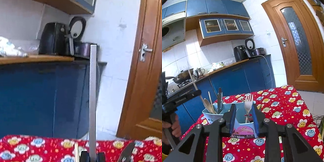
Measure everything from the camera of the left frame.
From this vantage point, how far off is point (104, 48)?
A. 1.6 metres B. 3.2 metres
A
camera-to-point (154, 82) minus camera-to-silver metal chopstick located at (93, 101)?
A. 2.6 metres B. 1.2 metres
B
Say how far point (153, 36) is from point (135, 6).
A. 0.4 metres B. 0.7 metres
A
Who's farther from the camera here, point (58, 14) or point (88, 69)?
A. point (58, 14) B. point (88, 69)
A
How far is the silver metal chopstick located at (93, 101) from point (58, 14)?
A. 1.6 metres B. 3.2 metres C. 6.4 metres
A
